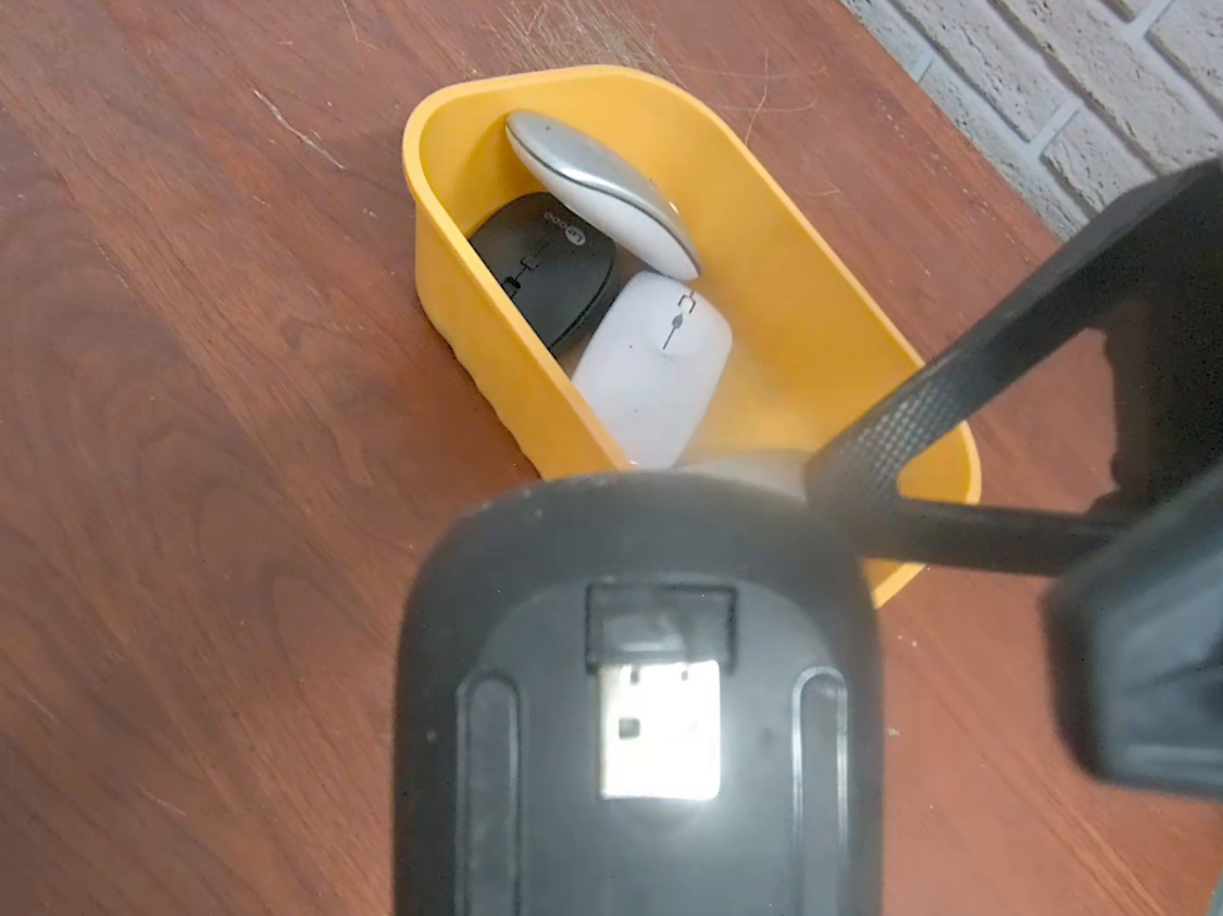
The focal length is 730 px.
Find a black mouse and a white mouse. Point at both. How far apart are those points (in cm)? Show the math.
Black mouse: at (547, 251), depth ≈ 32.5 cm
White mouse: at (656, 355), depth ≈ 32.4 cm
Gap in the image plane ≈ 6.5 cm
Depth gap = 32.5 - 32.4 = 0.1 cm
Total distance = sqrt(gap in the image plane^2 + depth gap^2) = sqrt(6.5^2 + 0.1^2) = 6.5 cm
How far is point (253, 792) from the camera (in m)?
0.220
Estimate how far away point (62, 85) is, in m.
0.300
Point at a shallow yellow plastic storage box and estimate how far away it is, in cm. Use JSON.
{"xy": [823, 351], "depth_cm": 35.1}
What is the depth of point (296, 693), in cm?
23.5
